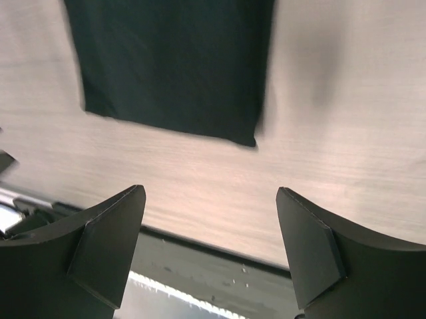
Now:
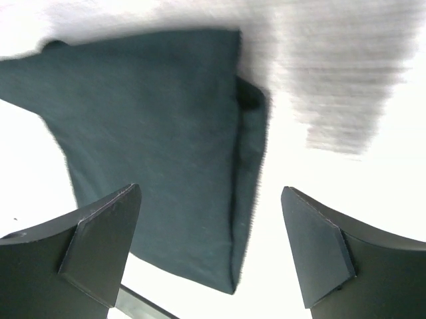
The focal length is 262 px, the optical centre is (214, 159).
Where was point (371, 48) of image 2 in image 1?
out of view
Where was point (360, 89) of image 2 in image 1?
out of view
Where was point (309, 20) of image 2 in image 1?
out of view
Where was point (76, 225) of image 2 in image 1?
on the gripper
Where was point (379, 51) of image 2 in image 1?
out of view
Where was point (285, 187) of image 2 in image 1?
on the gripper
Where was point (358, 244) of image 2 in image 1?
on the gripper
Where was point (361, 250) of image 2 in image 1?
on the gripper
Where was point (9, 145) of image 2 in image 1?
out of view
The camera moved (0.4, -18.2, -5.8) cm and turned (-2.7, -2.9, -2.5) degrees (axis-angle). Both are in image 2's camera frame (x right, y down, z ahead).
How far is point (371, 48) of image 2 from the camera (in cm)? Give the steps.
Same point in image 1: out of view, so can't triangulate
Estimated depth ≈ 12.4 cm
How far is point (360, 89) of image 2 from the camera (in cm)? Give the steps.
Same point in image 1: out of view, so can't triangulate
Estimated depth ≈ 13.4 cm
